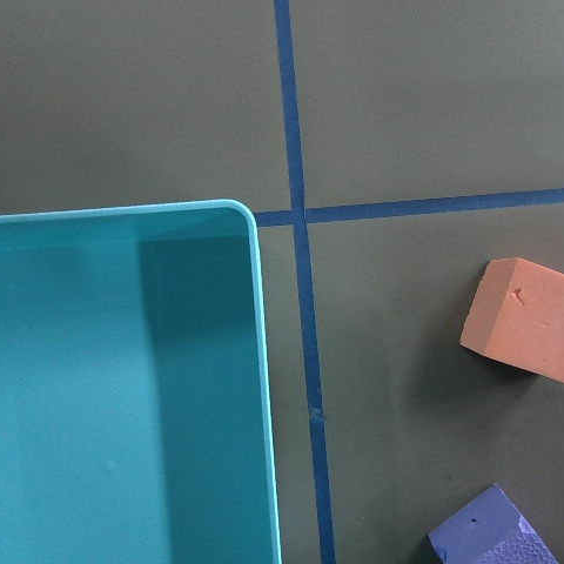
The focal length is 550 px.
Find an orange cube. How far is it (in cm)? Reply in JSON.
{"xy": [538, 321], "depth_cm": 31.7}
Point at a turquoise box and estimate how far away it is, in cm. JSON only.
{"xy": [103, 388], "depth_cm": 36.7}
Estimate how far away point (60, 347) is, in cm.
36.5
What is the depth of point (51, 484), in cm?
36.8
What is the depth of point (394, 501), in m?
0.378
